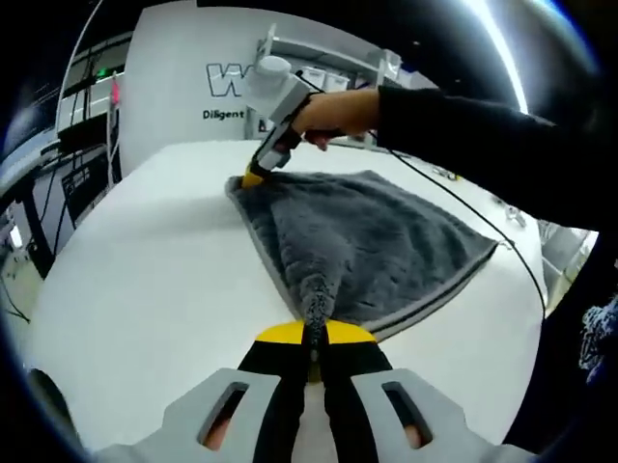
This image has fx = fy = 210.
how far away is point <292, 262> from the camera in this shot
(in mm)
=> Approximately 156 mm.
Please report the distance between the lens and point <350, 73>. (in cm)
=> Approximately 230.3 cm.
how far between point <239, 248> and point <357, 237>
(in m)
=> Approximately 0.116 m.
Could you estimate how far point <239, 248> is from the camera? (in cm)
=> Approximately 19.0 cm.
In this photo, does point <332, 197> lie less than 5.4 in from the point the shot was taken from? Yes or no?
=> No.
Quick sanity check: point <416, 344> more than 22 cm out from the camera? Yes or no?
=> No.
